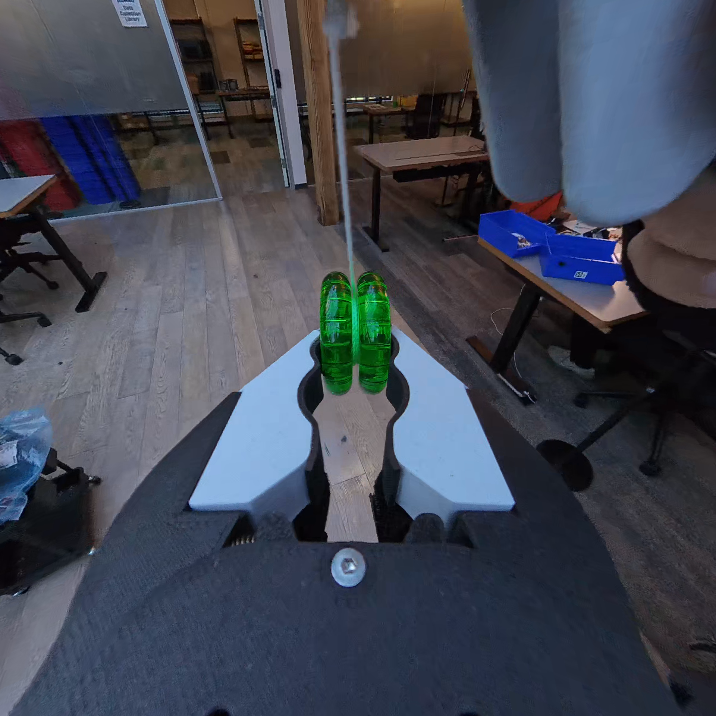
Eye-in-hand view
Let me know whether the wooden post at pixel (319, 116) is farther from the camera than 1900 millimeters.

Yep.

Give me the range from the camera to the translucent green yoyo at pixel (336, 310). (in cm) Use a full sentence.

The estimated depth of the translucent green yoyo at pixel (336, 310) from the camera is 11.6 centimeters.

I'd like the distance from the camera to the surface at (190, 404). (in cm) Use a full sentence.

From the lens, the surface at (190, 404) is about 167.0 centimeters away.

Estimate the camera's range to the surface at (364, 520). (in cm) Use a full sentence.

The estimated depth of the surface at (364, 520) from the camera is 125.3 centimeters.

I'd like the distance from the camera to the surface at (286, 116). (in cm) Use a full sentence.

The distance between the lens and the surface at (286, 116) is 356.6 centimeters.

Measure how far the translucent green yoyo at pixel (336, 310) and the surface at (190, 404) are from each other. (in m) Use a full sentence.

The 3D distance between the translucent green yoyo at pixel (336, 310) and the surface at (190, 404) comes to 1.830 meters.

